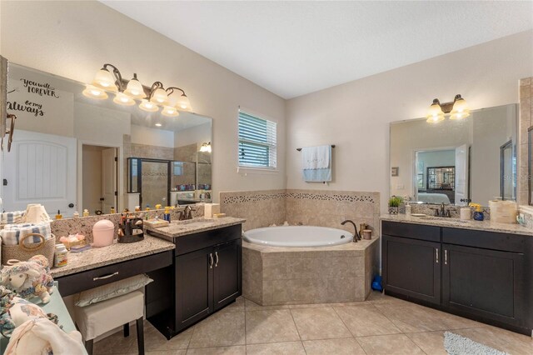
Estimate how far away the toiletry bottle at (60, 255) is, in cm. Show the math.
Opposite edges: (61, 243), (60, 267)
Real span ≈ 14.0 cm
Span in pixels = sqrt((61 - 60)^2 + (267 - 243)^2) = 24 px
Focal length ≈ 230 px
Distance = focal length * real span / span in pixels = 230 * 14.0 / 24 = 134.2 cm
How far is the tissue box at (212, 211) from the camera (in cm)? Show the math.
Opposite edges: (203, 210), (219, 210)
Real span ≈ 18.6 cm
Span in pixels = 219 - 203 = 16 px
Distance = focal length * real span / span in pixels = 230 * 18.6 / 16 = 267.4 cm
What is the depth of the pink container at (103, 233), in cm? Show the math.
Opposite edges: (103, 219), (103, 246)
Real span ≈ 21.1 cm
Span in pixels = 246 - 219 = 27 px
Distance = focal length * real span / span in pixels = 230 * 21.1 / 27 = 179.7 cm
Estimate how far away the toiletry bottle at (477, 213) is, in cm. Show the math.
Opposite edges: (475, 203), (480, 221)
Real span ≈ 19.3 cm
Span in pixels = sqrt((480 - 475)^2 + (221 - 203)^2) = 19 px
Distance = focal length * real span / span in pixels = 230 * 19.3 / 19 = 233.6 cm
